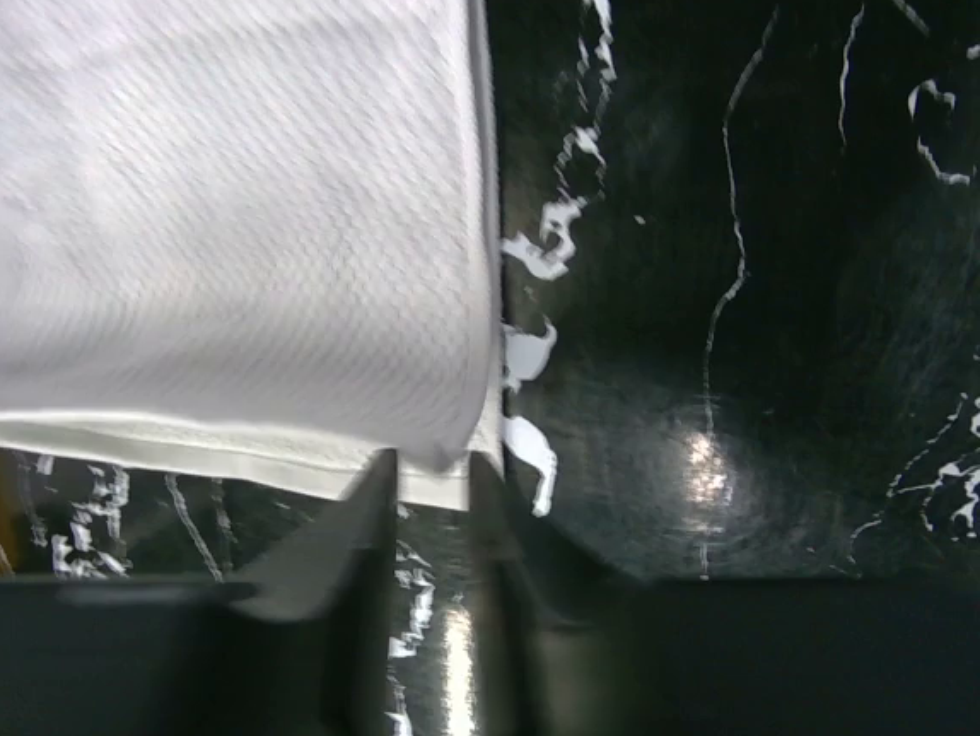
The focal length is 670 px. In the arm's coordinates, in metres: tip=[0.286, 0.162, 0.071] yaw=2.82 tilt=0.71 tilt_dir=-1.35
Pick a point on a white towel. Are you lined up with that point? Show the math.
White towel: at (207, 176)
Spot straight below the gripper: (513, 395)
Error right in the image: about -0.102 m
Error up in the image: about 0.064 m
Image right, in the arm's axes = (cos(yaw), sin(yaw)) = (cos(2.82), sin(2.82)) = (-0.949, 0.316)
Image up, in the arm's axes = (-sin(yaw), cos(yaw)) = (-0.316, -0.949)
Move = error right * image right + error up * image up = -0.102 * (-0.949, 0.316) + 0.064 * (-0.316, -0.949) = (0.077, -0.093) m
Target = tip + move = (0.286, 0.162) + (0.077, -0.093) = (0.363, 0.069) m
Length of the move = sqrt(0.077^2 + (-0.093)^2) = 0.121 m
Lined up (within 0.02 m)? 0.121 >= 0.02, so no
